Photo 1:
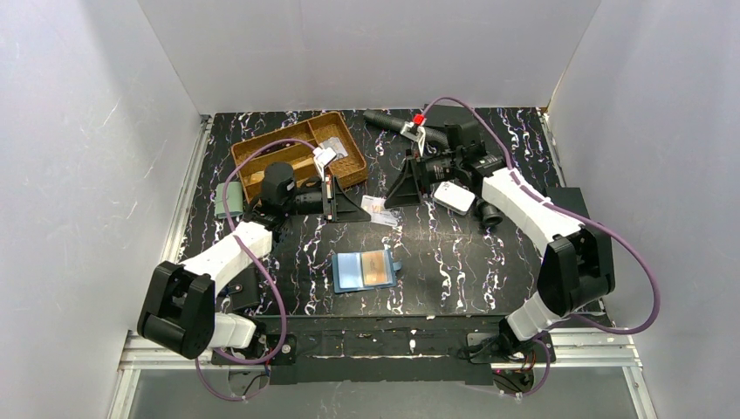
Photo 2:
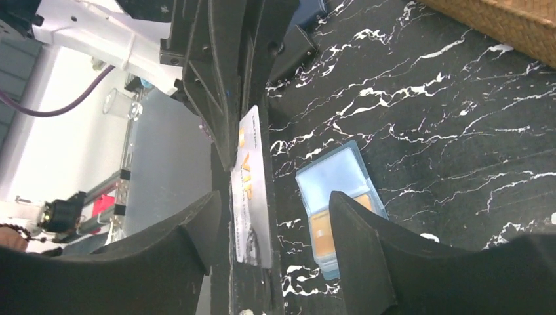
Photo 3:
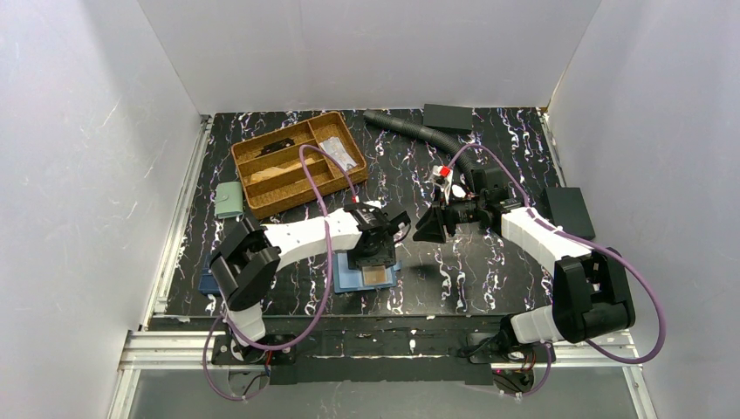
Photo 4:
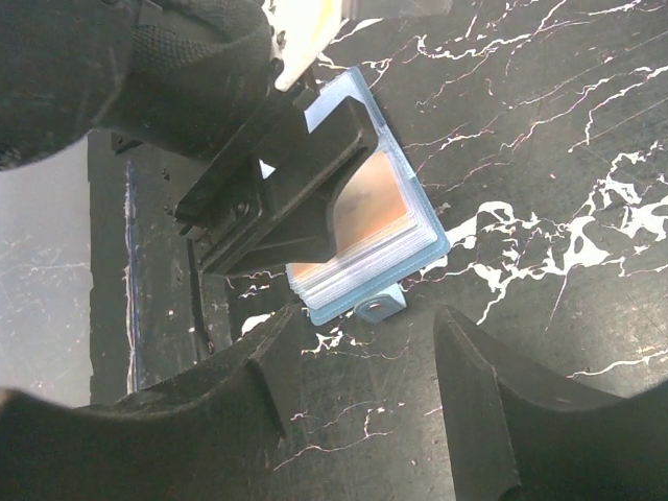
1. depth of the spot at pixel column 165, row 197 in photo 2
About 68.0 centimeters
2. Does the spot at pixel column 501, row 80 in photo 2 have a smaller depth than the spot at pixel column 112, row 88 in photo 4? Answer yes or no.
No
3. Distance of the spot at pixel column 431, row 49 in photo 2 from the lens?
About 36.8 centimeters
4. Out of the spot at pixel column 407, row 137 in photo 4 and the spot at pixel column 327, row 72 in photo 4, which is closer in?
The spot at pixel column 407, row 137 in photo 4
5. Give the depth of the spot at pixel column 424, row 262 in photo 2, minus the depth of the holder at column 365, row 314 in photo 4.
-23.0 centimeters
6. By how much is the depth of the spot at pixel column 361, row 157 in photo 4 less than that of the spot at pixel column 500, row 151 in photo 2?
12.5 centimeters
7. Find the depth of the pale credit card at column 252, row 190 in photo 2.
About 16.0 centimeters
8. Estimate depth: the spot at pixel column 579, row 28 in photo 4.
About 26.2 centimeters
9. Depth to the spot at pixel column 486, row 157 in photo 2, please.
About 29.4 centimeters
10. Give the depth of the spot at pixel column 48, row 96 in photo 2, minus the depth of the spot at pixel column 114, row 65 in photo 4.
202.4 centimeters
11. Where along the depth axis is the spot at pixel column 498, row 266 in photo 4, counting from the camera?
About 25.0 centimeters
